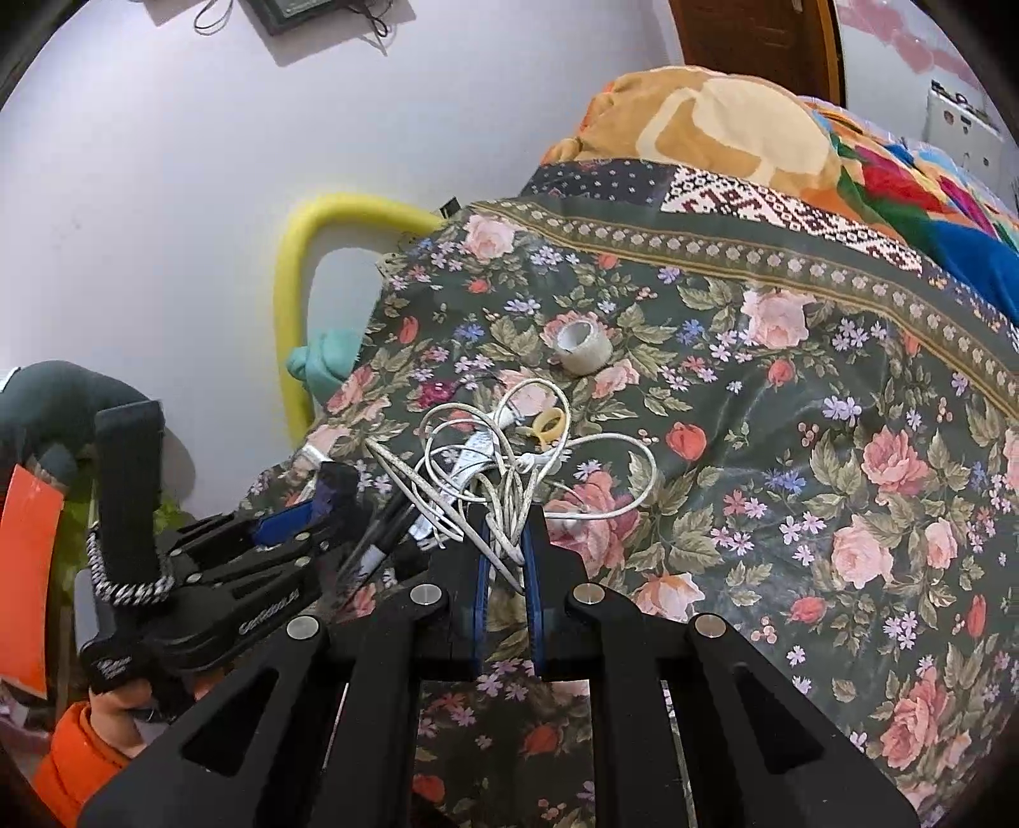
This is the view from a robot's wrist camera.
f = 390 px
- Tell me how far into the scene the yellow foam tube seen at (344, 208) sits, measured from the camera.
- 74.6 centimetres.
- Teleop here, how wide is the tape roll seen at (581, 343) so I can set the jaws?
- 3.6 centimetres.
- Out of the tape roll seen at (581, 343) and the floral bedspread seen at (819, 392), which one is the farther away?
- The tape roll.
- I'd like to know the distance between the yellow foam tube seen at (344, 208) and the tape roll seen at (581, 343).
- 75.2 centimetres.
